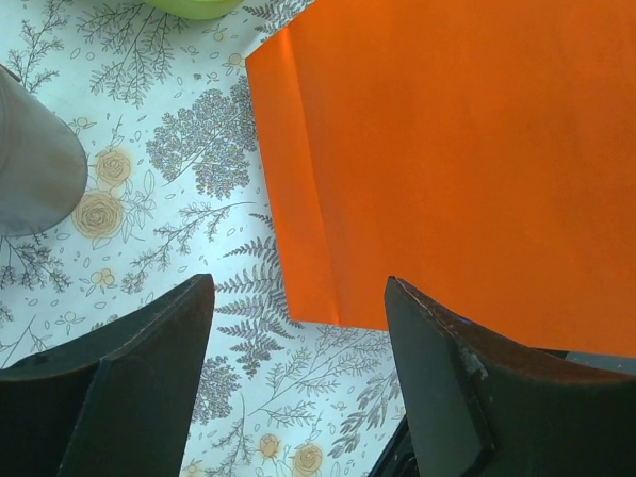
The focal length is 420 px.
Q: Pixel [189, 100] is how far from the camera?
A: Somewhere near 355 millimetres.
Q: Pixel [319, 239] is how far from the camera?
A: Somewhere near 306 millimetres.
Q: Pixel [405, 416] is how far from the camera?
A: Somewhere near 408 millimetres.
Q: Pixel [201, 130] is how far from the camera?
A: Somewhere near 358 millimetres.
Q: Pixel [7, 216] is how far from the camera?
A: Somewhere near 245 millimetres.
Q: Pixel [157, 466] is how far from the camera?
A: Somewhere near 94 millimetres.
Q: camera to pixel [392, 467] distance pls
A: 403 millimetres, roughly.
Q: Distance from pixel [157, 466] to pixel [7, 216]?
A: I get 224 millimetres.
